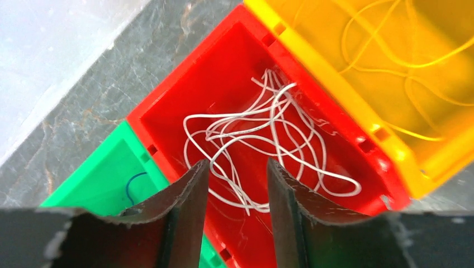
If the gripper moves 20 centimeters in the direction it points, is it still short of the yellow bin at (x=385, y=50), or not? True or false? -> False
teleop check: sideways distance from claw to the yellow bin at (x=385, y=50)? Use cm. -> 12.6 centimeters right
